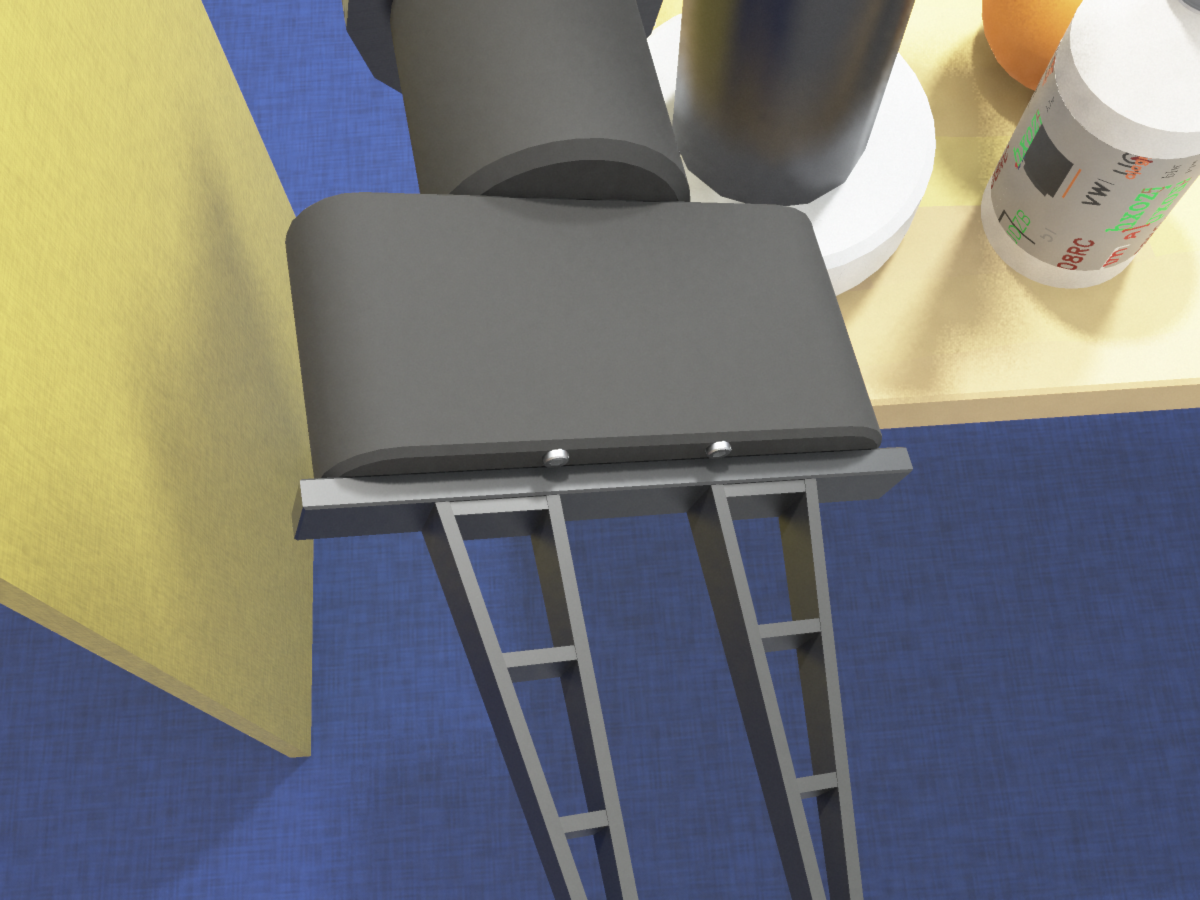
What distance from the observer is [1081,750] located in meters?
1.215

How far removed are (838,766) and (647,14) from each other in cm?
18.8

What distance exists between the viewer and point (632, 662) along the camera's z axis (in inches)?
49.10

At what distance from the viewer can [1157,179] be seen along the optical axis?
435mm

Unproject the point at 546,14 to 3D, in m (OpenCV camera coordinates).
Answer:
(-0.011, -0.091, 0.260)

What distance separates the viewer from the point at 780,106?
1.389 feet

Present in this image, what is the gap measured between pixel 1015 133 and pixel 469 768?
895 mm

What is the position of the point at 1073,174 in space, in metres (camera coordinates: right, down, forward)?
(0.170, -0.099, 0.447)

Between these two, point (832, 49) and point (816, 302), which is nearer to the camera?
point (816, 302)

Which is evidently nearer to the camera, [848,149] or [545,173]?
[545,173]

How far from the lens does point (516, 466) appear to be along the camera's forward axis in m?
0.234

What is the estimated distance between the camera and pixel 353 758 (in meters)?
1.215

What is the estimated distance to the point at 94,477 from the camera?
2.348 feet

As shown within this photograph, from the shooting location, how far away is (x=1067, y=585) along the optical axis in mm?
1273

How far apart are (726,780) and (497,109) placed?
104.0 centimetres

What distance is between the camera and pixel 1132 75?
15.93 inches

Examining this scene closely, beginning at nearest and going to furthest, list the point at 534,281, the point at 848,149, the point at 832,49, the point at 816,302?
the point at 534,281 < the point at 816,302 < the point at 832,49 < the point at 848,149

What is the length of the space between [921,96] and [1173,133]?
0.116 meters

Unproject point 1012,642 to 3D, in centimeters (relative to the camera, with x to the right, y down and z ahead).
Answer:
(41.5, 19.4, 125.3)

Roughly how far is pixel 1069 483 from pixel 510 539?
59.1cm

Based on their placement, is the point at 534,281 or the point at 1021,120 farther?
the point at 1021,120

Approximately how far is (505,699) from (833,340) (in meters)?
0.105

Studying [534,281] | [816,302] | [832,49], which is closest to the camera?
[534,281]
